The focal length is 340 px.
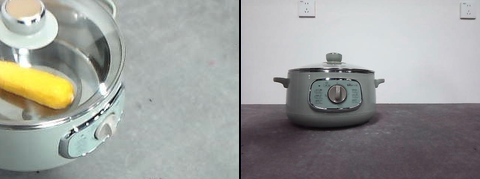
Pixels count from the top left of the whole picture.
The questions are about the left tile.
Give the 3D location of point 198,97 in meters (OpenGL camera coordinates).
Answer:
(0.140, -0.013, -0.601)

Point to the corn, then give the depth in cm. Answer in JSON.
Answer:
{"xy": [25, 83], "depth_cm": 47.7}

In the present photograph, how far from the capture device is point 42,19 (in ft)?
1.327

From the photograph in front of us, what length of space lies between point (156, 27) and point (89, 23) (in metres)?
0.221

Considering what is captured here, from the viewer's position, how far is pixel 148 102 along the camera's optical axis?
0.584 m

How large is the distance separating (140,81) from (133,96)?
0.034 meters

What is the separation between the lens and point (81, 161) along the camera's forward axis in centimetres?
50.9

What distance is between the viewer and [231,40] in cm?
69.3

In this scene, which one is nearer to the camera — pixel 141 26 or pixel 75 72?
pixel 75 72

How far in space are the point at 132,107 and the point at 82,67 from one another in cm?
10.4

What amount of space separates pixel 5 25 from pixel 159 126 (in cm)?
27.7

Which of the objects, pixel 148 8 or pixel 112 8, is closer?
pixel 112 8

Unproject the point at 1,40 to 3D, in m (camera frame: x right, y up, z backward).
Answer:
(-0.129, 0.053, -0.404)

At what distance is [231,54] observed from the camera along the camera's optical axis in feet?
2.204

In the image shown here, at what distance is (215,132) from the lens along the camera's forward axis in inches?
22.11

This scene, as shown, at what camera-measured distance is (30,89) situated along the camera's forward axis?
47.6 centimetres

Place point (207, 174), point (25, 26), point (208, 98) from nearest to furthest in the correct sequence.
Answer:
point (25, 26), point (207, 174), point (208, 98)

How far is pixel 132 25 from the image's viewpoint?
26.94 inches
